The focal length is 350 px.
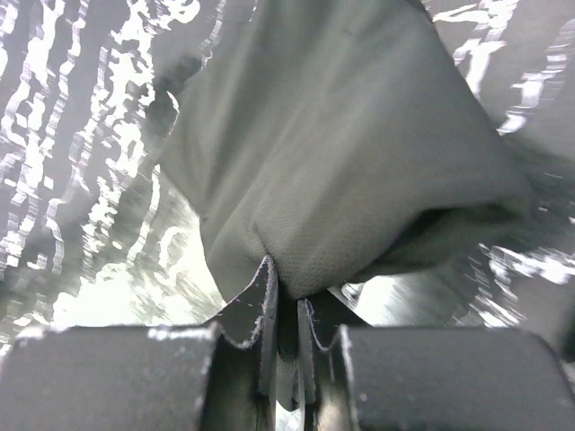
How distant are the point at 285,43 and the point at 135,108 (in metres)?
0.151

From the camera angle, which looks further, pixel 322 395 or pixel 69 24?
pixel 69 24

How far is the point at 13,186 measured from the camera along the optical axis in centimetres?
36.6

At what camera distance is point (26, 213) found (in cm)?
36.4

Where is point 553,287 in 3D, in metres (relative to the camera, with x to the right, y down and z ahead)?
(0.154, 0.040, 0.204)

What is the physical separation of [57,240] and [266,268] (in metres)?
0.322

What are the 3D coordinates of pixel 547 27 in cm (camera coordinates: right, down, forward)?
(13.9, -10.4, 18.9)

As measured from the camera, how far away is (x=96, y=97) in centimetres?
30.9

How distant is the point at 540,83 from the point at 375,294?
158 mm

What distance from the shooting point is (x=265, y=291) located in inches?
4.10

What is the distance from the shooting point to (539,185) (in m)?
0.200

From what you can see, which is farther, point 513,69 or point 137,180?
point 137,180

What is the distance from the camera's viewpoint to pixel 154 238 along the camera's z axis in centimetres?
30.6

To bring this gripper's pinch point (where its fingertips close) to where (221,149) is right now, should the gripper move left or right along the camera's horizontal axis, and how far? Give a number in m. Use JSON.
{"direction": "left", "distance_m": 0.039}

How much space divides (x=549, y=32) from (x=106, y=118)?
0.327 meters

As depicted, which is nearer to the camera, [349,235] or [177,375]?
[177,375]

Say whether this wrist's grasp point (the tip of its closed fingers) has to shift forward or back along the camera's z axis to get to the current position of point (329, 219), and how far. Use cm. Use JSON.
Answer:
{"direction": "back", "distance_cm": 2.8}

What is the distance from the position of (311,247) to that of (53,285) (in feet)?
1.175

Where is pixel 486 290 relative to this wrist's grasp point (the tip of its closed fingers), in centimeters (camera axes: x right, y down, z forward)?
(12.3, 2.5, 6.8)

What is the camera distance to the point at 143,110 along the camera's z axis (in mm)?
293

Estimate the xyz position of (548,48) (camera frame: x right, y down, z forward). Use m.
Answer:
(0.141, -0.093, 0.190)

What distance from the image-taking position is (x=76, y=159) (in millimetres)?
328

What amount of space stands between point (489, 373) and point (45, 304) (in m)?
0.448

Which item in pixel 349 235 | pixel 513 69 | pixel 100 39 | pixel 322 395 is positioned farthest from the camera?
pixel 100 39

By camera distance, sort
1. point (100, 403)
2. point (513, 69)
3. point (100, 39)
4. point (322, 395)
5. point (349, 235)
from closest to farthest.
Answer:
point (100, 403) < point (322, 395) < point (349, 235) < point (513, 69) < point (100, 39)

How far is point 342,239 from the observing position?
0.380ft

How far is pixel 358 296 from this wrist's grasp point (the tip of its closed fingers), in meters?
0.115
